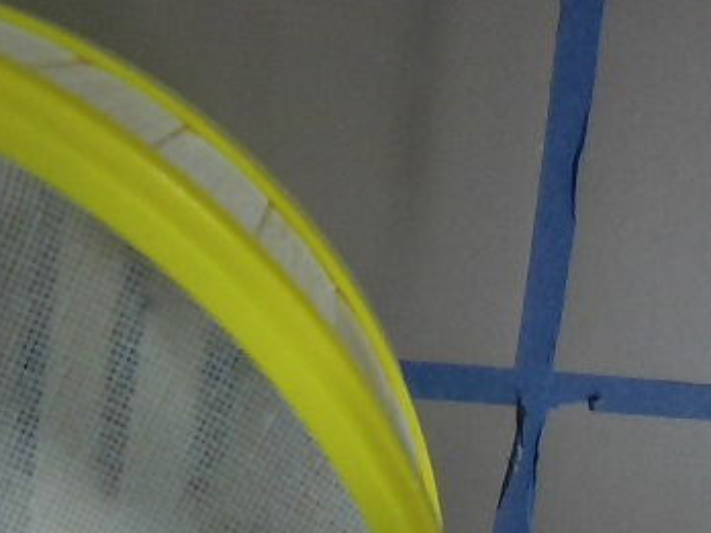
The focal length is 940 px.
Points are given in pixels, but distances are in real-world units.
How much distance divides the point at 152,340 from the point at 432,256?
9.7 centimetres

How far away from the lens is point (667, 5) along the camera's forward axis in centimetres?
22.0

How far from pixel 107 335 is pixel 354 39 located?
0.101 meters

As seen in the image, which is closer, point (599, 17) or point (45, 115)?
point (45, 115)

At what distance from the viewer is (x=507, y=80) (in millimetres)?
223

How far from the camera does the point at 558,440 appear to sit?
0.243 m

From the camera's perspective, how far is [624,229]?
0.232m

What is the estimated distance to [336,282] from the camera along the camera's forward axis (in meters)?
0.133

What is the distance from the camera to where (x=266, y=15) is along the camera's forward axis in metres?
0.218

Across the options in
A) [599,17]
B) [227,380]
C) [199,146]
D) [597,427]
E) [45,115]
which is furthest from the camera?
[597,427]

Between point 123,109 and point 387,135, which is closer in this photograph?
point 123,109

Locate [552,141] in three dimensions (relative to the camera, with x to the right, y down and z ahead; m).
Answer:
(0.047, -0.030, 0.226)

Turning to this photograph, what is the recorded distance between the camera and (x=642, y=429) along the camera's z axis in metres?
0.244

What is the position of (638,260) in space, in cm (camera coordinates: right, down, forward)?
(7.0, -0.1, 23.3)

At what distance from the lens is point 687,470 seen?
247mm

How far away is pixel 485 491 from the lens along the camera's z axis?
24.6cm

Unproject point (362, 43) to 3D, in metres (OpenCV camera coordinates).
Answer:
(0.002, -0.051, 0.220)

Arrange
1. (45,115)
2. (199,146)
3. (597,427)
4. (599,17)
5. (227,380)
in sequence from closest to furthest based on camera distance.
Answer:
(45,115) < (199,146) < (227,380) < (599,17) < (597,427)

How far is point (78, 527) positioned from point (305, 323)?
0.075 metres

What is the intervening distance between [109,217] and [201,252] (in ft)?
0.035

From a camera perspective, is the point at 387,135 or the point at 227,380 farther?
the point at 387,135

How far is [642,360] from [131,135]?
170mm

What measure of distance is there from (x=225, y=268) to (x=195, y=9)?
126mm
